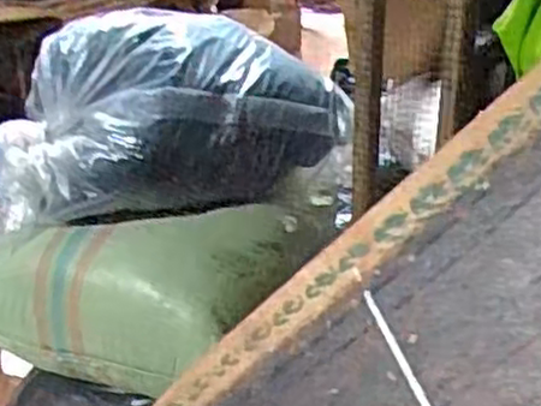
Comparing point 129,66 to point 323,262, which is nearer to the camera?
point 323,262

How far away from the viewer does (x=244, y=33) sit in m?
1.553

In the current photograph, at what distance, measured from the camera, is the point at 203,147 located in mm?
1407

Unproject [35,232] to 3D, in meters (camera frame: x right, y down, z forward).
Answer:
(-0.392, 0.050, 1.486)

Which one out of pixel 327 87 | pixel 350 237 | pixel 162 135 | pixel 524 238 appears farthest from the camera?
pixel 327 87

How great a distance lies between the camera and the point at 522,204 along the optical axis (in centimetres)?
26.6

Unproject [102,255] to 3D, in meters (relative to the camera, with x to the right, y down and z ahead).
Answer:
(-0.262, 0.082, 1.378)

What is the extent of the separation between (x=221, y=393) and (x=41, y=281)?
3.843ft

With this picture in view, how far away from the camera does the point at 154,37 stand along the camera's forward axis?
149.3 centimetres

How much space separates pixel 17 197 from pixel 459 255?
1.269 meters

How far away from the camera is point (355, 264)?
0.989 ft

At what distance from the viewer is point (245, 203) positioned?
148.0 cm

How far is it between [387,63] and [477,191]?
4.006 feet

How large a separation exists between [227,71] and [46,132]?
0.316 meters

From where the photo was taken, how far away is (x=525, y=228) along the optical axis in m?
0.263

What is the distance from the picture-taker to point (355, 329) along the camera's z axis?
0.972ft

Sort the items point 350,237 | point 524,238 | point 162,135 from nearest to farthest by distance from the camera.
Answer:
1. point 524,238
2. point 350,237
3. point 162,135

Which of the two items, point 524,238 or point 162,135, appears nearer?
point 524,238

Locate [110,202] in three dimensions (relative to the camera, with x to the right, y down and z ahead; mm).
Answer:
(-248, 0, 1369)

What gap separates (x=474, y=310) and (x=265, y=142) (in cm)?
121.9

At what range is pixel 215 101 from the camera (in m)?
1.411

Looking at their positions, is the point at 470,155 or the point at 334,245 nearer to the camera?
the point at 470,155

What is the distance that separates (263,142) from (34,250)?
1.404 feet
